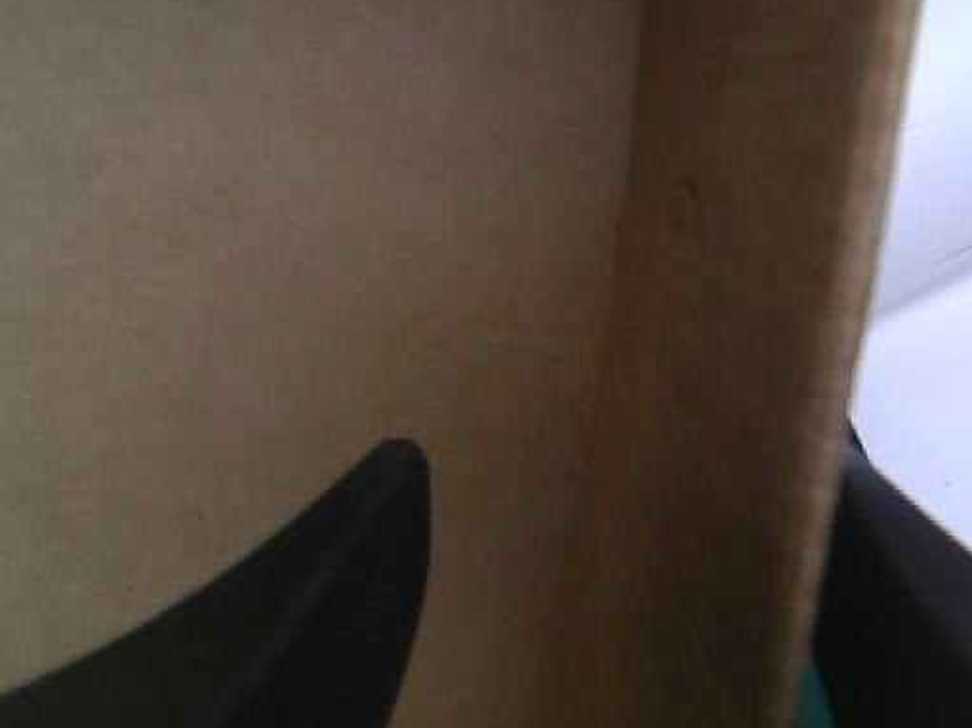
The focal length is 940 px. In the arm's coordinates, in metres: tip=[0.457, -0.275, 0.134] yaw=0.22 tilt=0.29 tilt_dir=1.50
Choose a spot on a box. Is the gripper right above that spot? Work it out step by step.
Box: pixel (485, 159)
Where the gripper would land: (588, 409)
Offset right in the image ≈ -0.020 m
Offset up in the image ≈ 0.047 m
Image right, in the arm's axes = (cos(yaw), sin(yaw)) = (cos(0.22), sin(0.22)) = (0.976, 0.218)
Image up, in the arm's axes = (-sin(yaw), cos(yaw)) = (-0.218, 0.976)
Move = offset right × image right + offset up × image up = -0.020 × (0.976, 0.218) + 0.047 × (-0.218, 0.976) = (-0.030, 0.042) m
Goal = tip + move = (0.457, -0.275) + (-0.030, 0.042) = (0.427, -0.233) m
Length of the move = √((-0.030)² + 0.042²) = 0.052 m
Lined up (within 0.02 m)? 0.052 ≥ 0.02, so no
